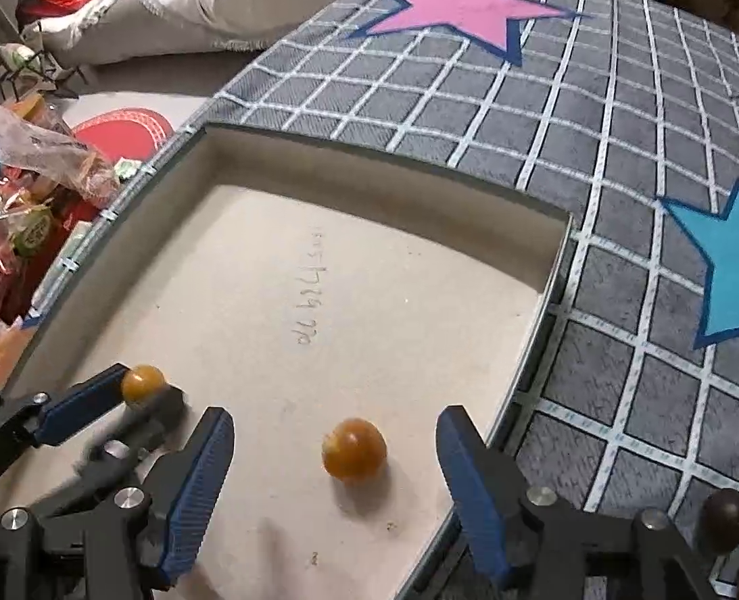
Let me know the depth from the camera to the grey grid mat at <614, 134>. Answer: 8.2 in
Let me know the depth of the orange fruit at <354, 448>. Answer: 5.2 in
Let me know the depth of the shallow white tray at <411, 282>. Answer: 7.1 in
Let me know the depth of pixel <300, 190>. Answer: 8.4 in
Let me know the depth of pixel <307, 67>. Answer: 11.4 in
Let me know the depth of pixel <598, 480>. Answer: 5.1 in
